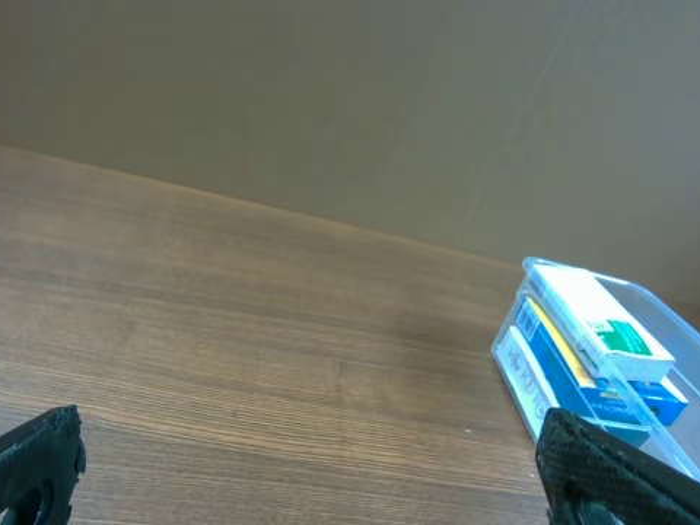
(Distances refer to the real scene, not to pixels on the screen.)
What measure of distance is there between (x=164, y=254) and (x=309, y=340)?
0.17 metres

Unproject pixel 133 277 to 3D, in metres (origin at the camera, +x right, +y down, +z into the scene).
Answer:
(-0.192, 0.014, 0.405)

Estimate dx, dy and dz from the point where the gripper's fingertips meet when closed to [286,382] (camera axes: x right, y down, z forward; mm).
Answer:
(-40, 57, 260)

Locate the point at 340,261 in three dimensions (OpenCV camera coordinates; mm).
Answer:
(-12, -1, 547)

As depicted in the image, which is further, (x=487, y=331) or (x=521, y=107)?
(x=521, y=107)

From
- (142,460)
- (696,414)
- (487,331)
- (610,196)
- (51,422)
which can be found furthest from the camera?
(610,196)

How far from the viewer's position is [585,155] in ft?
2.04

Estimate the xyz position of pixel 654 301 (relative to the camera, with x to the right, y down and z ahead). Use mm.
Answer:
(275, 35, 448)

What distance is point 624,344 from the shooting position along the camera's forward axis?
34.2cm

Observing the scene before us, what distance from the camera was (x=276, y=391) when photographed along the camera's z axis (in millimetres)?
344

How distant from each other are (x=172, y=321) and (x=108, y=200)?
21.8 centimetres

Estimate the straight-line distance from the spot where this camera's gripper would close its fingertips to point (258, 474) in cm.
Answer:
21.3

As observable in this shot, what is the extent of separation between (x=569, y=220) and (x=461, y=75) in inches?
10.16

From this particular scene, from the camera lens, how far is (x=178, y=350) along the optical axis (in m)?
0.35

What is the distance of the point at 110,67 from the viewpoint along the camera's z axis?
1.701 feet

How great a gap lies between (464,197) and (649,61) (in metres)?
0.25

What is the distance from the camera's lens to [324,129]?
0.58 m

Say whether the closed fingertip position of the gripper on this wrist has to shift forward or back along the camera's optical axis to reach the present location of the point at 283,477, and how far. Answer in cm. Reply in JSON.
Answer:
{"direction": "forward", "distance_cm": 18.9}

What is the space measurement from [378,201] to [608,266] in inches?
14.05

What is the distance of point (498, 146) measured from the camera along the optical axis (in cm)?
60.7

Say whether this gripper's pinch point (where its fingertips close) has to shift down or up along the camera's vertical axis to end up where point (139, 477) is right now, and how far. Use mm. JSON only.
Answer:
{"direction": "down", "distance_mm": 86}

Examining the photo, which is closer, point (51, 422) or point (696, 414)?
point (51, 422)

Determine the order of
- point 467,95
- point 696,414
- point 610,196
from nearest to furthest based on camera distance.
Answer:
1. point 696,414
2. point 467,95
3. point 610,196

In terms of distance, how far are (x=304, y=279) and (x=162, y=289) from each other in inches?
5.67

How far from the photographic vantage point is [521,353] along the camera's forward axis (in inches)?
16.79

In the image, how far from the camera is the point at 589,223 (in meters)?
0.67
